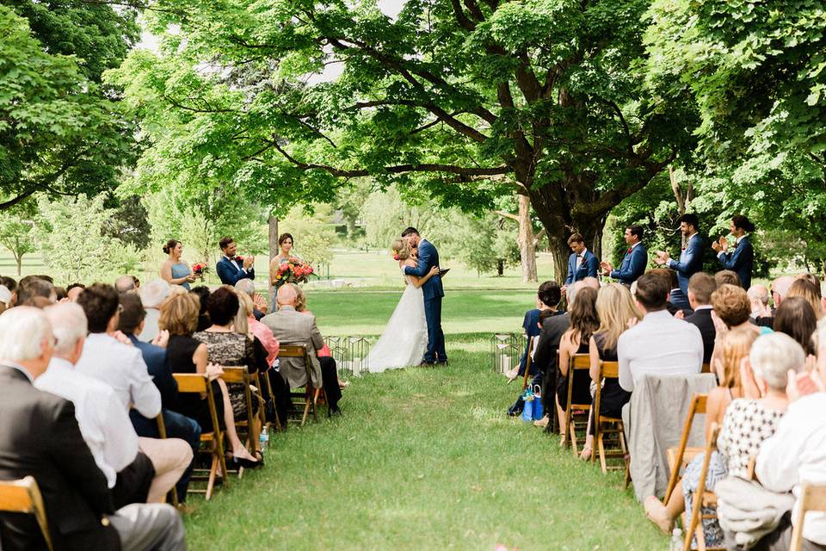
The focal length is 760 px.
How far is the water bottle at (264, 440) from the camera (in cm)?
730.1
